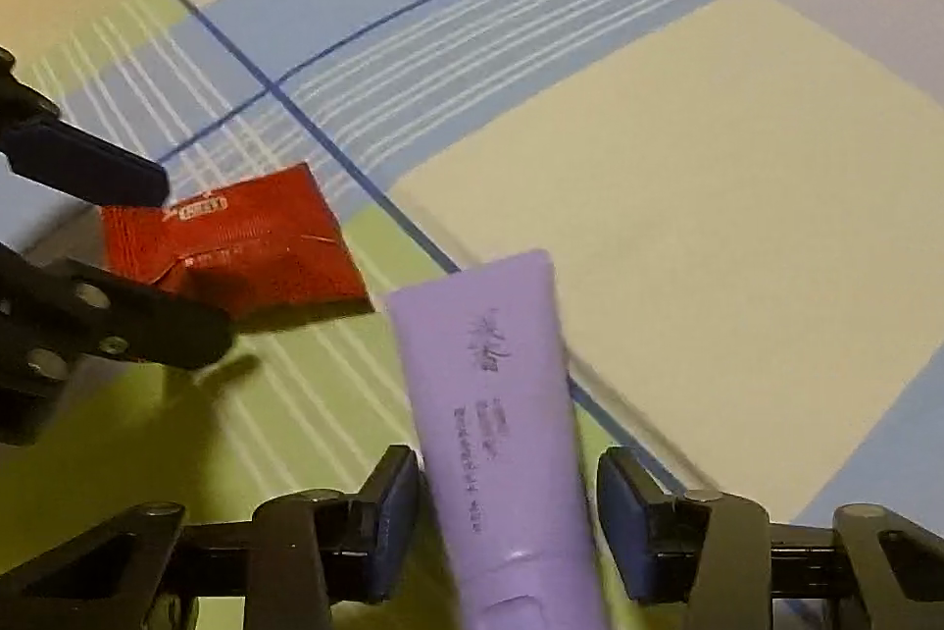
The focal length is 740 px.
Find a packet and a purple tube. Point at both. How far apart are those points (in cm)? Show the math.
Packet: at (242, 247), depth ≈ 17.8 cm
Purple tube: at (497, 423), depth ≈ 14.1 cm
Offset in the image plane ≈ 7.5 cm
Depth offset = 17.8 - 14.1 = 3.7 cm
Straight-line distance = sqrt(offset in the image plane^2 + depth offset^2) = sqrt(7.5^2 + 3.7^2) = 8.4 cm
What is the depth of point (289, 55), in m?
0.253
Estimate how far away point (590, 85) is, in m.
0.232
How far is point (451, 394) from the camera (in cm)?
14.6
